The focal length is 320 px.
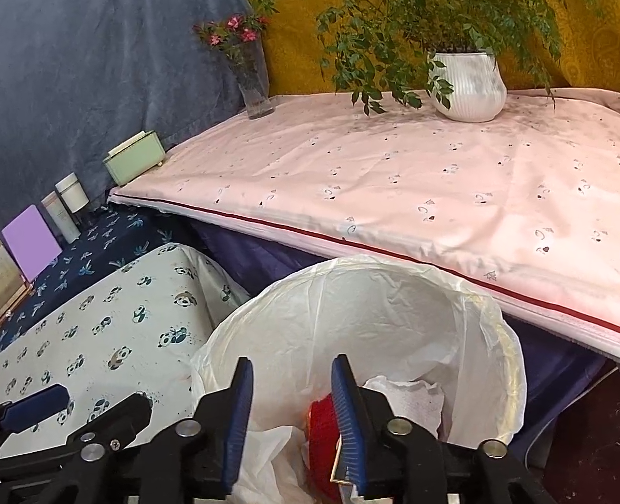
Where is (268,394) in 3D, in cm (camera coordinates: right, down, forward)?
(-4.4, 15.3, 32.1)

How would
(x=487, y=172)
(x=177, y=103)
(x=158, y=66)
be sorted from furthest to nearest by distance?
(x=177, y=103) → (x=158, y=66) → (x=487, y=172)

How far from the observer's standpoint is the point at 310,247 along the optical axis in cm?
36.9

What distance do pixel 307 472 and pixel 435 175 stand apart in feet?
1.28

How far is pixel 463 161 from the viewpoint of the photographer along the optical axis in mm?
397

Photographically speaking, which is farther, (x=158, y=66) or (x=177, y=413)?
(x=158, y=66)

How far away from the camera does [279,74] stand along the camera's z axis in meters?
1.09

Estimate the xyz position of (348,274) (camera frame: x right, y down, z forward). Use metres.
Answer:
(0.039, 0.022, 0.319)

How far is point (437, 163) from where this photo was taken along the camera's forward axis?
16.14 inches

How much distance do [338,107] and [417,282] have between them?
2.306 feet

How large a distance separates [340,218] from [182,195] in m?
0.36

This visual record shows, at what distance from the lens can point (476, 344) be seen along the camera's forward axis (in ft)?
0.75

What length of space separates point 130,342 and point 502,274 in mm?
398

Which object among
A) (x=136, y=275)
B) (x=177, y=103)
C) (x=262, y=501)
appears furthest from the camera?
(x=177, y=103)

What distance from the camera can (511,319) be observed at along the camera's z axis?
227mm

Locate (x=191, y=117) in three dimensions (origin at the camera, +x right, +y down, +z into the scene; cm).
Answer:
(-44.3, -52.9, 110.4)

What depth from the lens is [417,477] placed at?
0.06 m

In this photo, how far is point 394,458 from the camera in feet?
0.21

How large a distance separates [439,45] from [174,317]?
67.1cm

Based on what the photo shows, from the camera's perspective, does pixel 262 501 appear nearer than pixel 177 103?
Yes

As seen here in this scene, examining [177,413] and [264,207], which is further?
[264,207]

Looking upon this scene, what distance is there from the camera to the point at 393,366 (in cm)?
36.9

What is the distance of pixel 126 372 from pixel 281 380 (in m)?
0.18
